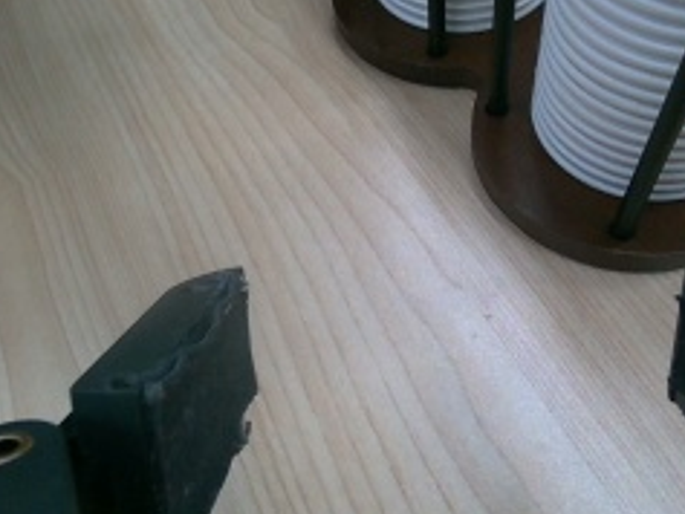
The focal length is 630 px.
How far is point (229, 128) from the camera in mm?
253

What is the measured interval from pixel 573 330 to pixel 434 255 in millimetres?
51

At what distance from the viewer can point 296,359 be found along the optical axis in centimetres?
19.6

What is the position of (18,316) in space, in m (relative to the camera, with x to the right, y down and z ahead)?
(-0.107, 0.020, 0.222)

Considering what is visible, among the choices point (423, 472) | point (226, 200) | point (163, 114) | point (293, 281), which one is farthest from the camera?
point (163, 114)

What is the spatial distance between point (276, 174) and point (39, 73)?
0.127 meters

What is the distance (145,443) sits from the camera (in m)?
0.063

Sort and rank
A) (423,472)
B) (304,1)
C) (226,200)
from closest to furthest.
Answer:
(423,472) → (226,200) → (304,1)

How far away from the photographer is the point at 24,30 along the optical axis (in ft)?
1.001

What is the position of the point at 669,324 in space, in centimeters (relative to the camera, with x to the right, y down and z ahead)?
(10.0, 2.1, 18.2)

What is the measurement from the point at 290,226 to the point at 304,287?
0.026 metres

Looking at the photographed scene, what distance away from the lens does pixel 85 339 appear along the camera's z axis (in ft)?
0.697

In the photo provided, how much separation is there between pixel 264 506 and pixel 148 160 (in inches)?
5.51

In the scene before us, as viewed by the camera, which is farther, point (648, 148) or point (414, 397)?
point (414, 397)

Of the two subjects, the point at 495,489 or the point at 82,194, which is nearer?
the point at 495,489

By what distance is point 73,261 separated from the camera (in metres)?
0.230

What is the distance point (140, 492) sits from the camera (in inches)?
2.55

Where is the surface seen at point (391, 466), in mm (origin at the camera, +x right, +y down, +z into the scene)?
(14, 59, 174)

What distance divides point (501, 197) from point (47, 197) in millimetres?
168

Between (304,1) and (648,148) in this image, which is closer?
(648,148)

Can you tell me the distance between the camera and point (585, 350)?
0.182 m

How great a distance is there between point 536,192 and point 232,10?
0.555ft

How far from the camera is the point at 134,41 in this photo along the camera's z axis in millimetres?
290
